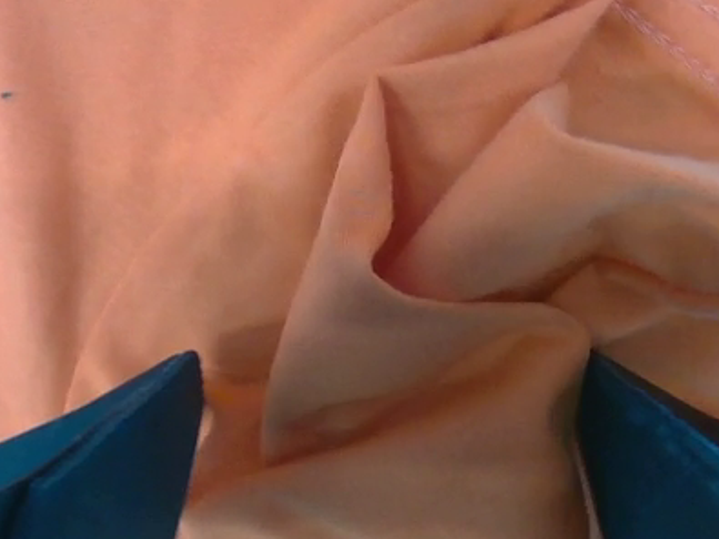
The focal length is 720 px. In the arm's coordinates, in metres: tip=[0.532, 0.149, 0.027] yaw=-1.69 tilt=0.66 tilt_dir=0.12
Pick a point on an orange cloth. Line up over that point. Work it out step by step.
Orange cloth: at (384, 122)
Spot straight below the gripper: (386, 370)
Error right in the image ≈ 0.004 m
Error up in the image ≈ 0.051 m
Image right, in the arm's axes = (cos(yaw), sin(yaw)) = (cos(-1.69), sin(-1.69)) = (-0.119, -0.993)
Image up, in the arm's axes = (-sin(yaw), cos(yaw)) = (0.993, -0.119)
Move = error right * image right + error up * image up = 0.004 * (-0.119, -0.993) + 0.051 * (0.993, -0.119) = (0.050, -0.010) m
Target = tip + move = (0.532, 0.149) + (0.050, -0.010) = (0.582, 0.139) m
Length of the move = sqrt(0.050^2 + (-0.010)^2) = 0.051 m
Lined up before the move (within 0.02 m)? 0.051 >= 0.02, so no
